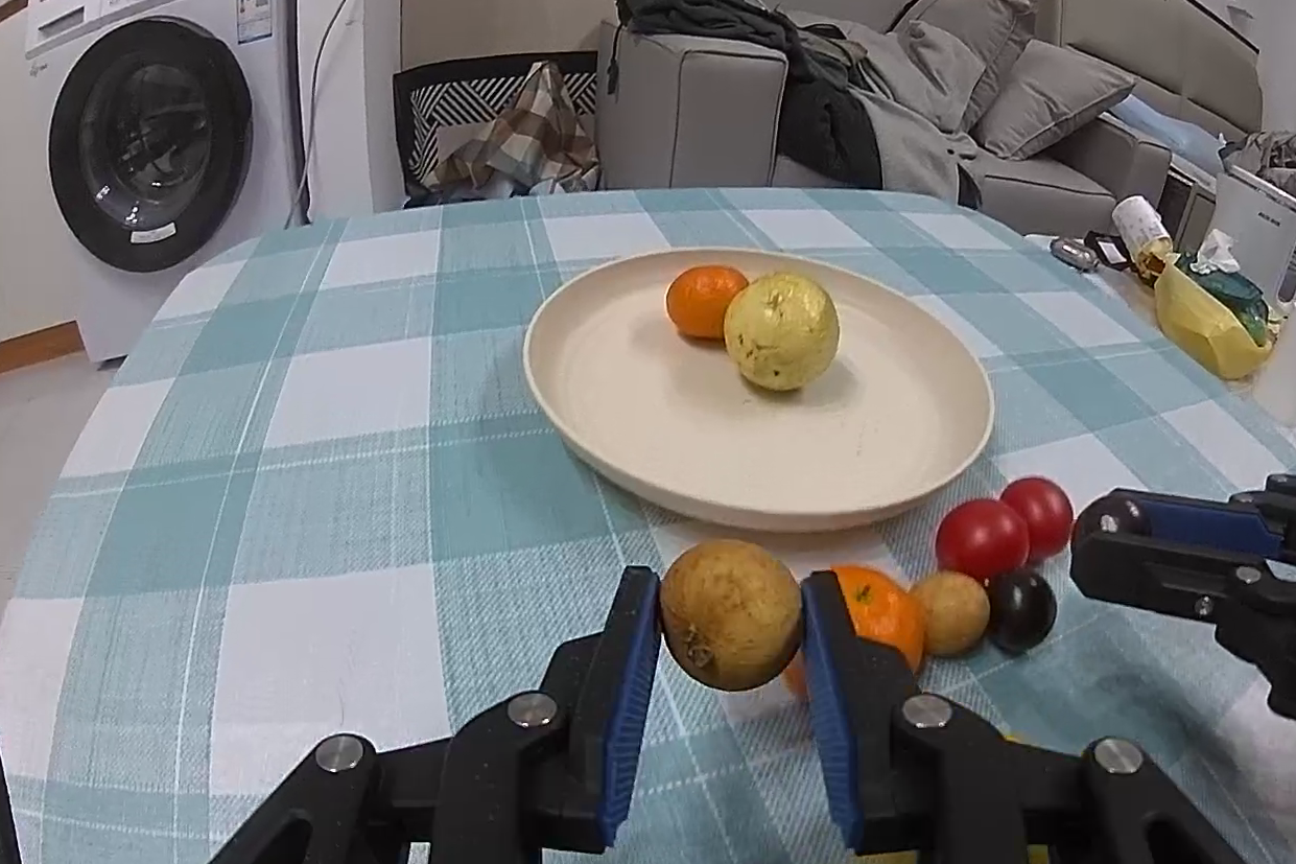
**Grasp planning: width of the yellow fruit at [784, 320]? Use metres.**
0.048 m

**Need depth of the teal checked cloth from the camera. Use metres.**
0.193 m

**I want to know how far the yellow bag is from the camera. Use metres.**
0.577 m

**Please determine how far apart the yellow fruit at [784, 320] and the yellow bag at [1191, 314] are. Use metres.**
0.595 m

